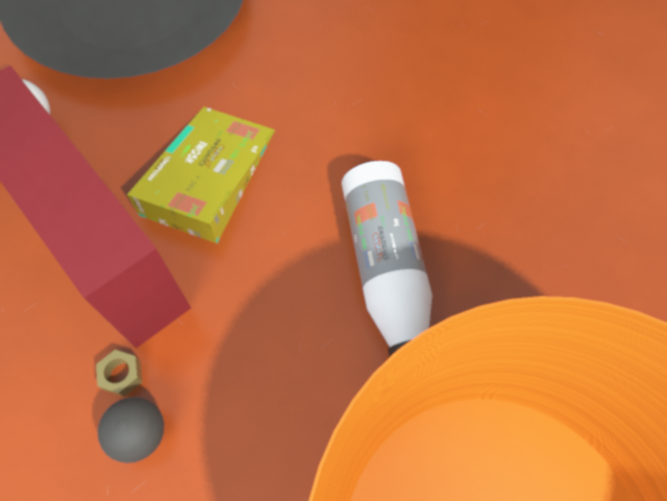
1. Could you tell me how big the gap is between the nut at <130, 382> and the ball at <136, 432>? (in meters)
0.009m
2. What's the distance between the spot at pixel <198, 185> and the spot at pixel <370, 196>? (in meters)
0.131m
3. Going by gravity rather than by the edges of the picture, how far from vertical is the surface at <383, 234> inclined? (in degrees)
77°
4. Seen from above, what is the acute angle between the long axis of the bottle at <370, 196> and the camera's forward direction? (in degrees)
12°
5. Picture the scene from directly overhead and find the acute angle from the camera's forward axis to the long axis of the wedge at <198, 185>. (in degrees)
18°
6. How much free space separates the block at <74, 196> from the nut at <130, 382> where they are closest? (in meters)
0.007m
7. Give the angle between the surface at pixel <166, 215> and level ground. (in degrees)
90°
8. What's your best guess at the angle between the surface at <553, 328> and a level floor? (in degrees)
84°
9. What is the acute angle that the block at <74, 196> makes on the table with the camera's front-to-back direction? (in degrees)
43°
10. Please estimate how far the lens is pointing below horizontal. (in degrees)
65°
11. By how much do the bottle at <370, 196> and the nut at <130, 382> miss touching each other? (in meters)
0.160m
